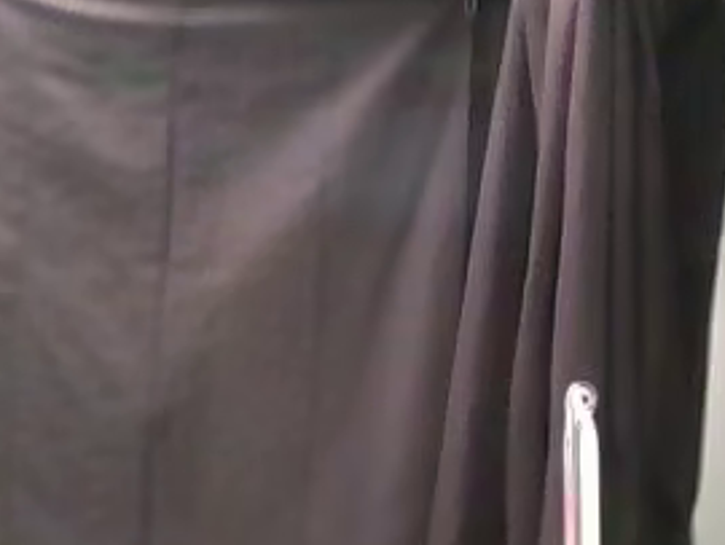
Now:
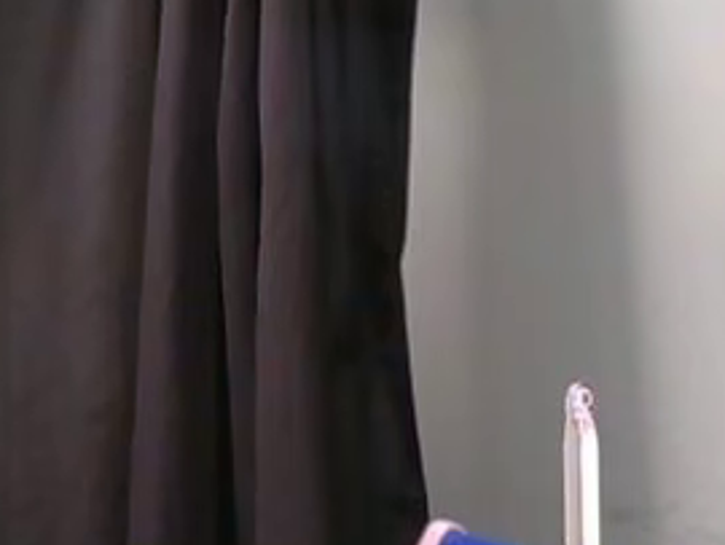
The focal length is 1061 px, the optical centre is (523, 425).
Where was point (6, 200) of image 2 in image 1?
[315, 444]
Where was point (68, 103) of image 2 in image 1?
[378, 354]
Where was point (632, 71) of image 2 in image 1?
out of view
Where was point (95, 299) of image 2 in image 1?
[386, 544]
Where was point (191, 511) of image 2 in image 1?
out of view
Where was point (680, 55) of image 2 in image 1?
out of view
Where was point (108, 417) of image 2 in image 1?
out of view
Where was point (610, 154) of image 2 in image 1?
out of view
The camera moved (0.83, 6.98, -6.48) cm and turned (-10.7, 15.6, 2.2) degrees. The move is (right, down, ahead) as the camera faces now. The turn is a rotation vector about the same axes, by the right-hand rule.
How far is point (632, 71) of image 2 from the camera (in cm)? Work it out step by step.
Same point in image 1: out of view, so can't triangulate
Depth by eye ≈ 109.6 cm
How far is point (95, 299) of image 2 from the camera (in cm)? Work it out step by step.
Same point in image 1: (386, 544)
Lens distortion: small
With the camera's turn undone = (386, 544) rotated by (10.7, -15.6, -2.2) degrees = (75, 357)
Shift in y = 357 − 299 = 58 px
Pixels from centre = 357 − 425 = -68 px
Depth = (focal length × move down − pixels from centre × move ahead) / shift = (1061 × 6.98 − (-68) × (-6.48)) / 58 = (7405.78 − 440.64) / 58 = 6965.14 / 58 = 120.1 cm
